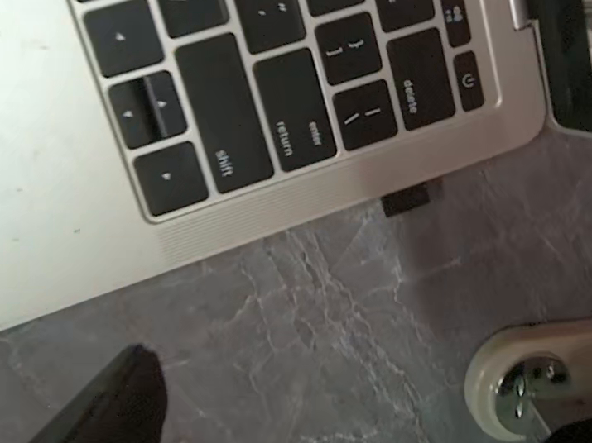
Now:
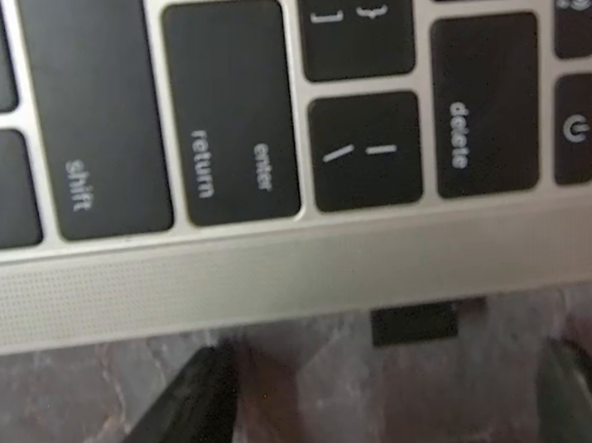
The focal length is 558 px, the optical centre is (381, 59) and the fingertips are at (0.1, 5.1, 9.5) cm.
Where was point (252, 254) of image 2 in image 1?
[316, 180]
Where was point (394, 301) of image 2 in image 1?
[393, 189]
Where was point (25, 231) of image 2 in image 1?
[199, 193]
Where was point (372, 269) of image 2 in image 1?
[379, 175]
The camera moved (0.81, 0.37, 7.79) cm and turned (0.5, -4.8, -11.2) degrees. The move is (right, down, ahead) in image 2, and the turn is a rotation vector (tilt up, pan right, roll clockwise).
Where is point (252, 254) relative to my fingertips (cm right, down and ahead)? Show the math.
Match in image 1: (316, 180)
Lens distortion: small
With the camera's turn undone = (316, 180) rotated by (-0.5, 4.8, 11.2) degrees = (340, 174)
Disparity in x = 340 - 252 = 88 px
Pixels from centre = 340 - 381 = -41 px
Depth = (focal length * move right - pixels from centre * move ahead) / disparity = (558 * 0.81 - (-41) * 7.79) / 88 = (451.98 - (-319.39)) / 88 = 771.37 / 88 = 8.8 cm
Right of the camera ~ -2.0 cm
Down from the camera ~ 2.9 cm
Offset = (right, down, depth) - fingertips = (-2.0, 2.9, 8.8) - (0.1, 5.1, 9.5) = (-2.1, -2.2, -0.7) cm
Would the fingertips close on that exact spot? no
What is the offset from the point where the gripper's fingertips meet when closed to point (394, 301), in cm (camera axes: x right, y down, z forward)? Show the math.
Match in image 1: (393, 189)
Lens distortion: small
With the camera's turn undone = (393, 189) rotated by (-0.5, 4.8, 11.2) degrees = (414, 199)
Disparity in y = 199 - 301 = -102 px
Pixels from centre = 199 - 59 = 140 px
Depth = (focal length * move down - pixels from centre * move ahead) / disparity = (558 * 0.37 - 140 * 7.79) / (-102) = (206.46 - 1090.6) / (-102) = -884.14 / (-102) = 8.7 cm
Right of the camera ~ 0.2 cm
Down from the camera ~ 3.5 cm
Offset = (right, down, depth) - fingertips = (0.2, 3.5, 8.7) - (0.1, 5.1, 9.5) = (0.1, -1.6, -0.8) cm
Would the fingertips close on that exact spot? maybe
